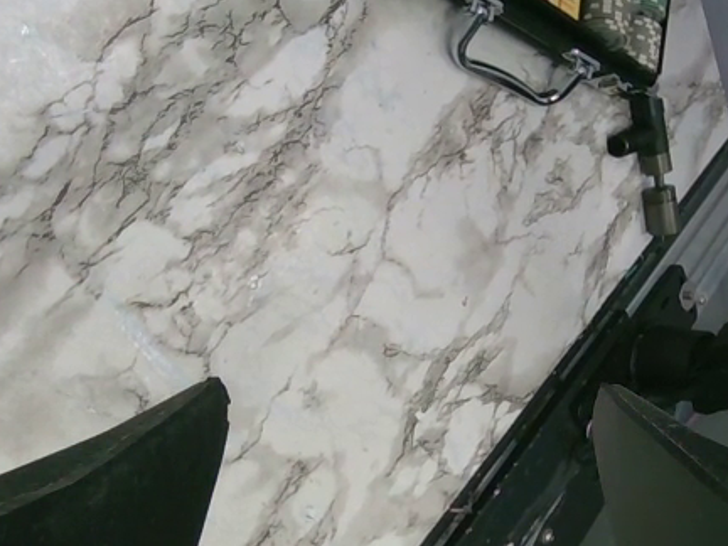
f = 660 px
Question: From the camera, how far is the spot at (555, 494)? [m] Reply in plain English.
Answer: The spot at (555, 494) is at a depth of 0.515 m.

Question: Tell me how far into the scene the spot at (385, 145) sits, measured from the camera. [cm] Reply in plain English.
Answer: Looking through the camera, the spot at (385, 145) is about 40.4 cm away.

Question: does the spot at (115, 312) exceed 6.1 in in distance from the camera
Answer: yep

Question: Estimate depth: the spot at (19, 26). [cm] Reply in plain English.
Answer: From the lens, the spot at (19, 26) is about 29.3 cm away.

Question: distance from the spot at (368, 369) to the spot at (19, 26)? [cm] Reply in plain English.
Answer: The segment joining the spot at (368, 369) and the spot at (19, 26) has a length of 24.1 cm.

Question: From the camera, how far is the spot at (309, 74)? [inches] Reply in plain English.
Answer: From the viewpoint of this photo, the spot at (309, 74) is 14.6 in away.

